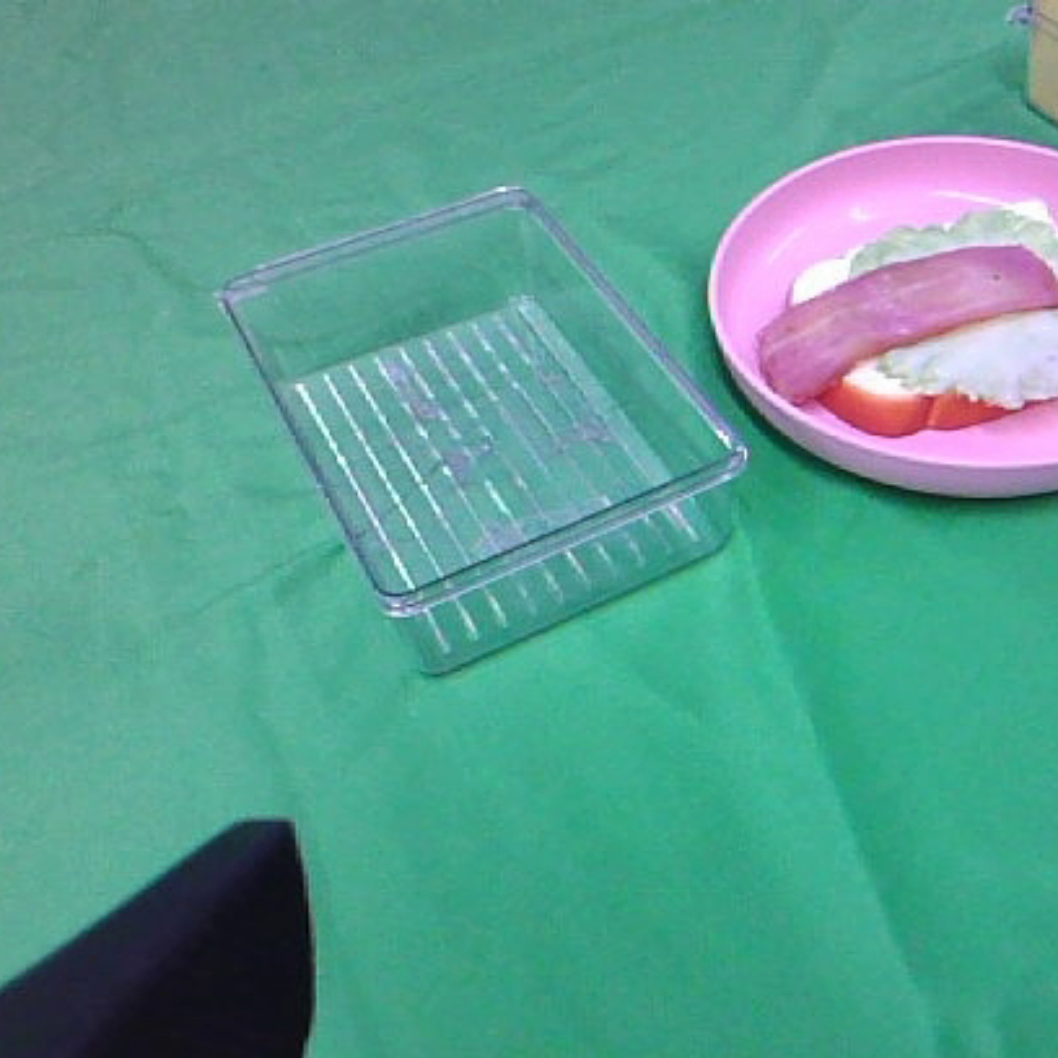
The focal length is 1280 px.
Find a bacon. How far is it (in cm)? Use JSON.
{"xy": [898, 304], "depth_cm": 50.7}
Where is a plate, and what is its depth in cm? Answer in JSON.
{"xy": [841, 200], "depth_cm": 58.2}
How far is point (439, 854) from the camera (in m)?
0.394
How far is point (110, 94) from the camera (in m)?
0.690
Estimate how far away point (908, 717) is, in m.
0.423
